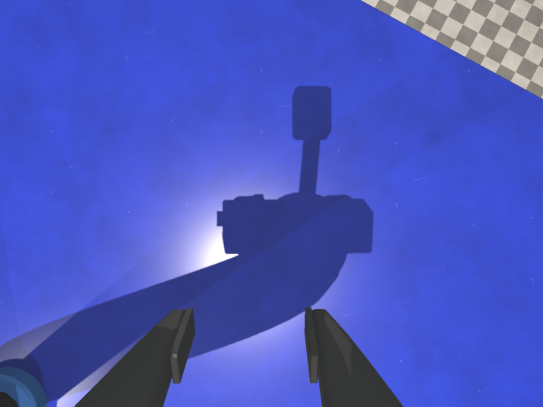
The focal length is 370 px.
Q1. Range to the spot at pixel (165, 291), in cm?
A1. approximately 41.2 cm

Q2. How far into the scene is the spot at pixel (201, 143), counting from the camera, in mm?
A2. approximately 416 mm

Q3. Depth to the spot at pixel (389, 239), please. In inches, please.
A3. approximately 16.3 in

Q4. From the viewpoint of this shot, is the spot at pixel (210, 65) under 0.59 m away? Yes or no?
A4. yes

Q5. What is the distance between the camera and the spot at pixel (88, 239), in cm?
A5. approximately 41.3 cm

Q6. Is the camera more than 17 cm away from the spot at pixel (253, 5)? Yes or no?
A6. yes

